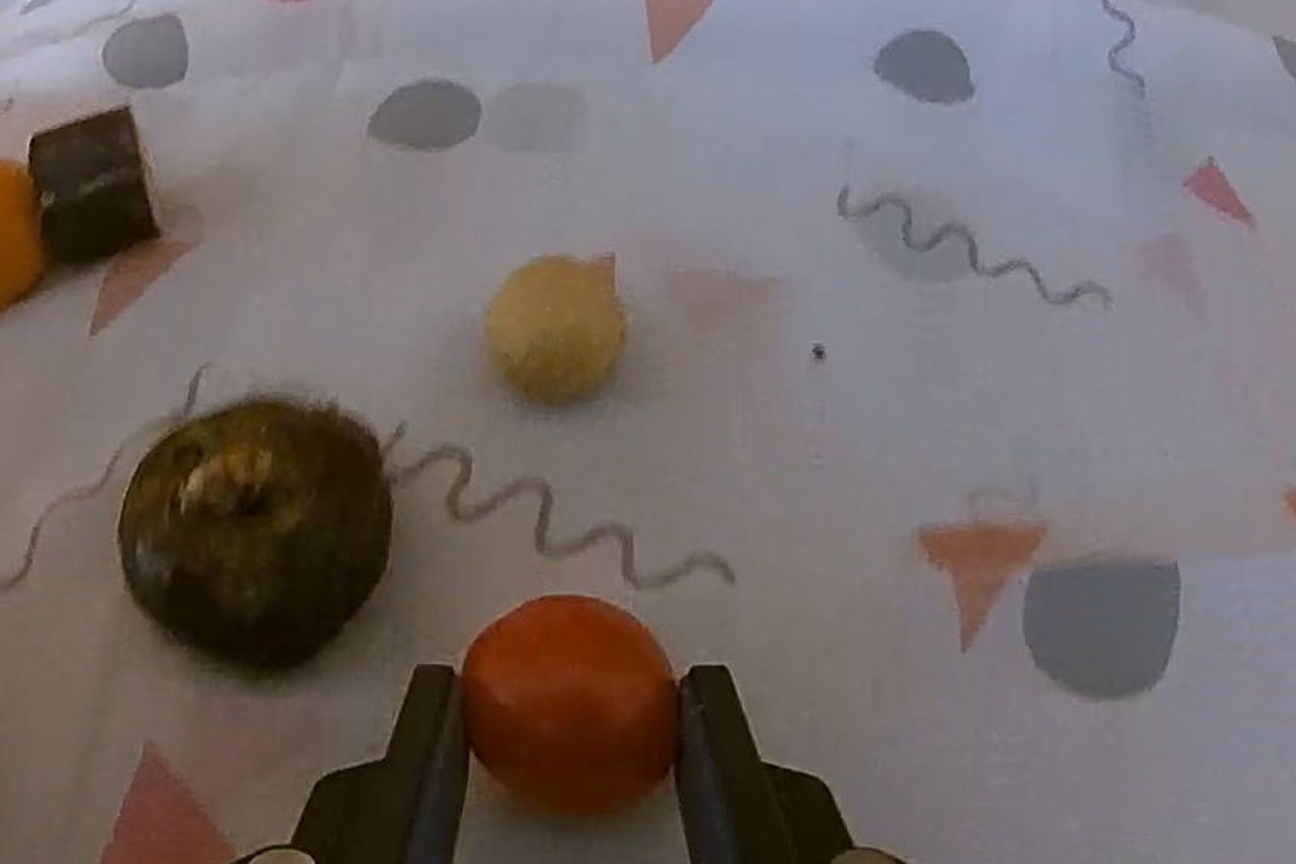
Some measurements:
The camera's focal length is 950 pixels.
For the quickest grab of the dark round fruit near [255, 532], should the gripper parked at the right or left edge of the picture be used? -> left
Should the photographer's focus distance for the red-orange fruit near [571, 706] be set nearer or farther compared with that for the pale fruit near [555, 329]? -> nearer
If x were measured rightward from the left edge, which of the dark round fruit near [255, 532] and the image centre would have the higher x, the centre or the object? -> the centre
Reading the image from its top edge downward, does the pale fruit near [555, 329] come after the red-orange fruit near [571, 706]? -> no
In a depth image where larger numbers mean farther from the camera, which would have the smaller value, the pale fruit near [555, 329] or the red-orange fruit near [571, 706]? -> the red-orange fruit
